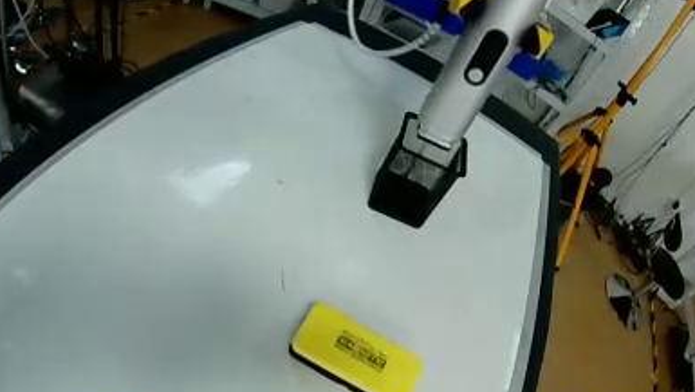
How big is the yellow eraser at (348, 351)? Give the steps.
Physical size ~ 10.8 cm
Edge pixels: (302, 325), (413, 389)
Size in pixels = sqrt((413 - 302)**2 + (389 - 325)**2) = 128 px
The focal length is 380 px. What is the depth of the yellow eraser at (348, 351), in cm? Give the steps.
Distance from the camera = focal length * physical size / size in pixels = 380 * 10.8 / 128 = 32.1 cm
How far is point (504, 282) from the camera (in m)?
0.450
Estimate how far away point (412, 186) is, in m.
0.410
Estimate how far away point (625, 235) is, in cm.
220.5
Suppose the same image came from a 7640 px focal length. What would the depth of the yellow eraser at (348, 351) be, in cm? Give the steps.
Distance from the camera = focal length * physical size / size in pixels = 7640 * 10.8 / 128 = 644.6 cm
